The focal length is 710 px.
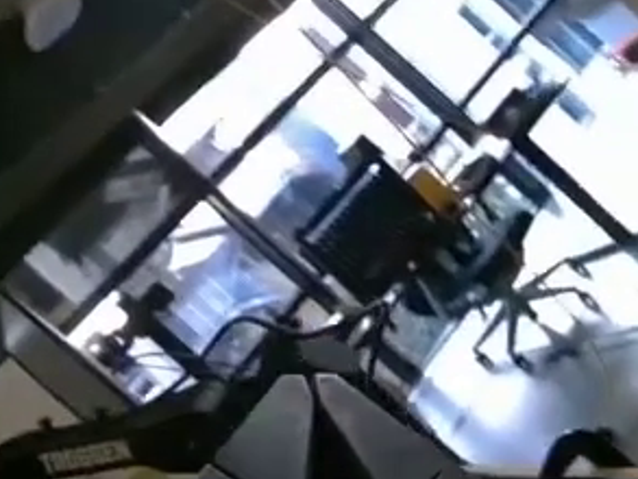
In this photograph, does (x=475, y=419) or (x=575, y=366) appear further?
(x=475, y=419)

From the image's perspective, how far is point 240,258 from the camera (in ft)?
12.71

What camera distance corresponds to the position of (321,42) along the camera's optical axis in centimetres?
434.4

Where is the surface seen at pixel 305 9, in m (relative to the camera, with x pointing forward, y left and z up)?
(4.369, 0.093, 1.384)

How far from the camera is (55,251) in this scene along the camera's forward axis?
3588 millimetres

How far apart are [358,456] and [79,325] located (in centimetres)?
366.4

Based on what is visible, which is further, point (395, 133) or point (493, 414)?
point (395, 133)

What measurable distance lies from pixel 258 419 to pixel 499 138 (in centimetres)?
334.2

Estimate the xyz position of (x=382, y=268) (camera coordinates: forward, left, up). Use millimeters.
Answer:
(2675, -228, -113)

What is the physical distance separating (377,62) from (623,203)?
1606 mm

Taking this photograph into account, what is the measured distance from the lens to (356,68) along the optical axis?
14.316ft

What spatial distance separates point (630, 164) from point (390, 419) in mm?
4507

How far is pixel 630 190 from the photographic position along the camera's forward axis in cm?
396.3

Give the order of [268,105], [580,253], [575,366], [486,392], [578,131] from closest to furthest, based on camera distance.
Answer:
1. [575,366]
2. [486,392]
3. [580,253]
4. [268,105]
5. [578,131]

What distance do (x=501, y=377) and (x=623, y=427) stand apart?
1.13 metres

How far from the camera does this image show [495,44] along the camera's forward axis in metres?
4.65

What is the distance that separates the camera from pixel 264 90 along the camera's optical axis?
4.16m

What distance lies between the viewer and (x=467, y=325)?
391.4 centimetres

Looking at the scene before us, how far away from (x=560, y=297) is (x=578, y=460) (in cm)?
307.4

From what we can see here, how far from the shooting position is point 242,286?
12.590 feet

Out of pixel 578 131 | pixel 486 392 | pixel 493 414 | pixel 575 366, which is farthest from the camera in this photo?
pixel 578 131

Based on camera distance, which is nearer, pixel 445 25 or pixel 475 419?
pixel 475 419

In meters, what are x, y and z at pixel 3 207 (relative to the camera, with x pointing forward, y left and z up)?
(3.497, 1.625, 0.164)
